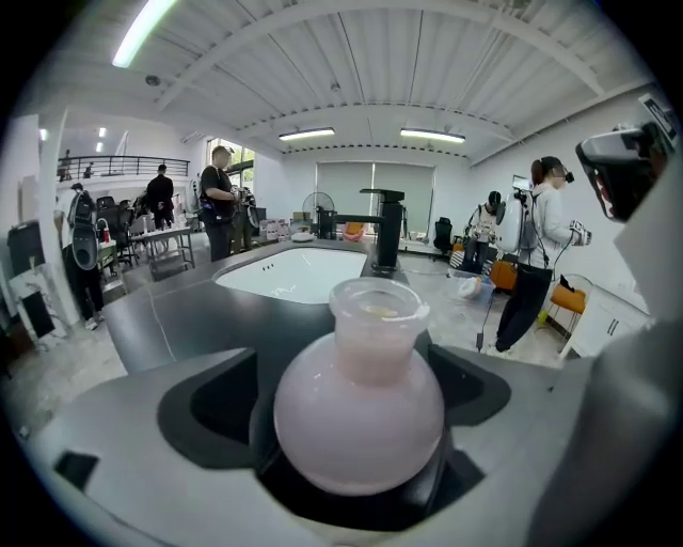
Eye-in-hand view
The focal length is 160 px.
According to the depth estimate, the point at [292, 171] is 4.38 m from the camera.
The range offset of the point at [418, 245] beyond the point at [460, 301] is 2.46 m.
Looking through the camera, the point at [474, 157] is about 3.02 m away.
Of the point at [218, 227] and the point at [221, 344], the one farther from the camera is the point at [218, 227].
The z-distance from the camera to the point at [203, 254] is 2.61 m.
